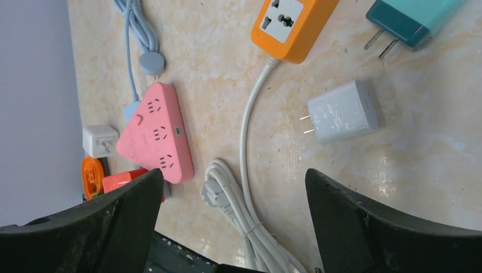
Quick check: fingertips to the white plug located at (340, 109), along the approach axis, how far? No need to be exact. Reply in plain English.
Along the gripper's pointing direction, the white plug located at (340, 109) lies ahead of the fingertips by 6 cm.

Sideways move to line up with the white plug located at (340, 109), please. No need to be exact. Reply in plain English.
I need to move sideways to line up with the white plug located at (340, 109), and the move is 8 cm right.

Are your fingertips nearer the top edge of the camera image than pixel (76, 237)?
Yes.

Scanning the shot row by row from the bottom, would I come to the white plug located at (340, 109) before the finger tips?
No.

